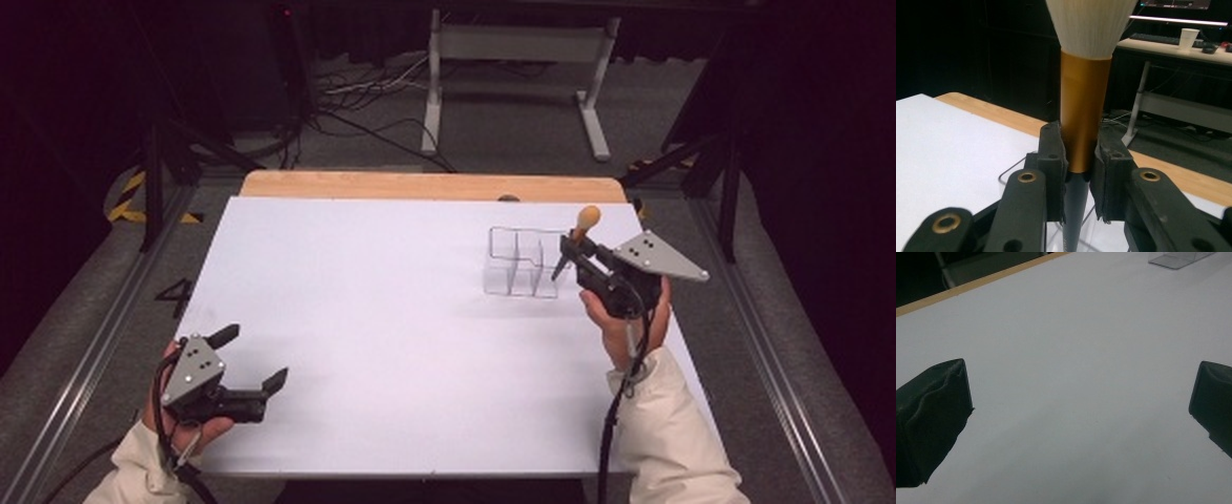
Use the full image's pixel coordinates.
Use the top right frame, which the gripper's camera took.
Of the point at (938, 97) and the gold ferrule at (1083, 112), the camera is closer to the gold ferrule at (1083, 112).
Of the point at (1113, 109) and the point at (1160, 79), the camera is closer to the point at (1160, 79).
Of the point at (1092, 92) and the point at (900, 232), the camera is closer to the point at (1092, 92).
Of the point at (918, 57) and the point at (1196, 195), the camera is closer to the point at (1196, 195).
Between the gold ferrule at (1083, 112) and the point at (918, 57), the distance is 145 centimetres.
